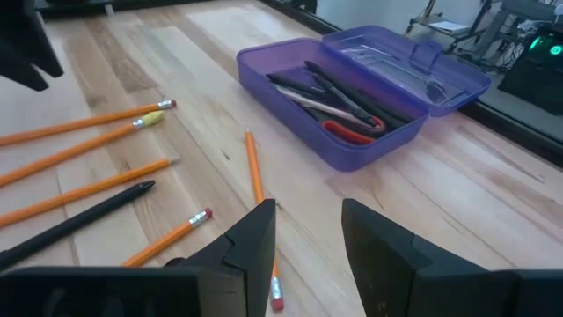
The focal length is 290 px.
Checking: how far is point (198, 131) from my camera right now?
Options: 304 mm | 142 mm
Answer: 304 mm
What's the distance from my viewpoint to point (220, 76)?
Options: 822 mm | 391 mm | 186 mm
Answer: 391 mm
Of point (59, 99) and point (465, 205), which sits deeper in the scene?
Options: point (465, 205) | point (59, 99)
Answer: point (59, 99)
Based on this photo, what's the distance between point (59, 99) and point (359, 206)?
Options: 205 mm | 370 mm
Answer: 370 mm
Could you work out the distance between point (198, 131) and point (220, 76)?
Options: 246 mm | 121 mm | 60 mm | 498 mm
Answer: 121 mm
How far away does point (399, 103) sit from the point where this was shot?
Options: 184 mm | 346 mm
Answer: 346 mm
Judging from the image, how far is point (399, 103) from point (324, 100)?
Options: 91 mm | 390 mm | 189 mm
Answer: 91 mm
